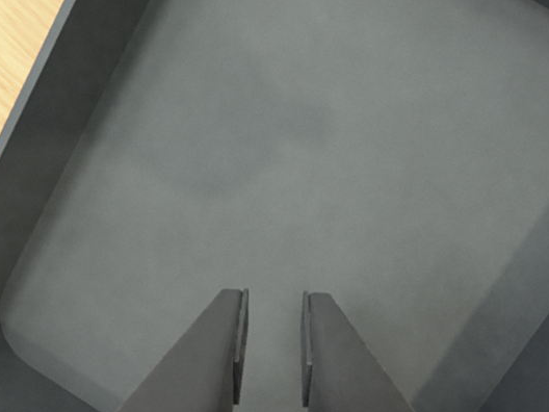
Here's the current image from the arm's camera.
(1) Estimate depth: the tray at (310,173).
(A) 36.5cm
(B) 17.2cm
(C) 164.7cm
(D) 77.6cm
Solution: B
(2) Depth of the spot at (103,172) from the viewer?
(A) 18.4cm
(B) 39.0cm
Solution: A
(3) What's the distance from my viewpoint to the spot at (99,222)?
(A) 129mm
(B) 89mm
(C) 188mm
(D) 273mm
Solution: C
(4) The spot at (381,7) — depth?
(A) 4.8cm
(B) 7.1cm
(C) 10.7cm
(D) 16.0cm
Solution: D
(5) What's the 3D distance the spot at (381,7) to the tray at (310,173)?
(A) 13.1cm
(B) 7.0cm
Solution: B
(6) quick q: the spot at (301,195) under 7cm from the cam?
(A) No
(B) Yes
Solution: A
